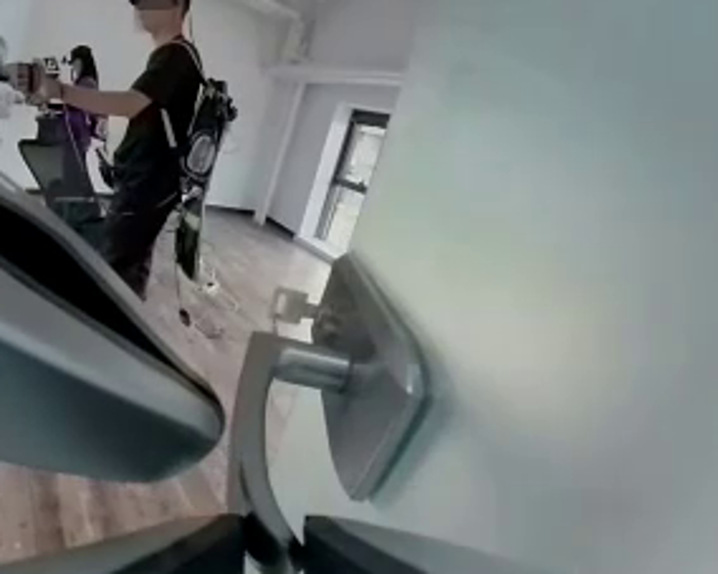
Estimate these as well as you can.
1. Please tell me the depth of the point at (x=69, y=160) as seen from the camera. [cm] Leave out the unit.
190
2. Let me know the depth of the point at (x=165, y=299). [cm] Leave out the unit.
222
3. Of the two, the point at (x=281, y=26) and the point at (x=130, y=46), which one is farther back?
point at (x=281, y=26)
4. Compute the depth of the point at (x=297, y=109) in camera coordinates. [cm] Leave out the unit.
469
